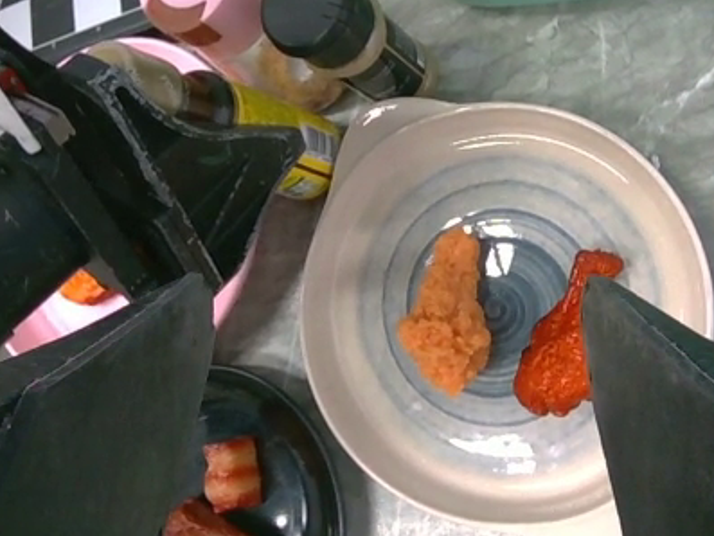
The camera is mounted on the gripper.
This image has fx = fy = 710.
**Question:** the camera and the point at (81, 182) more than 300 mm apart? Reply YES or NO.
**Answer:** NO

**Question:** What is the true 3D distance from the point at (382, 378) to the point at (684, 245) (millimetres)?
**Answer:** around 152 mm

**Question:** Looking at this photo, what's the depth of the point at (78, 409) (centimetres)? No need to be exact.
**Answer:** around 10 cm

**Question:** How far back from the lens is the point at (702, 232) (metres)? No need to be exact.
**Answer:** around 0.30 m

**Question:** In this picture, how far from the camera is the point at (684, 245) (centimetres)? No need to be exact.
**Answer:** around 28 cm

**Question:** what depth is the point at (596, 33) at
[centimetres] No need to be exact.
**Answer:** around 32 cm

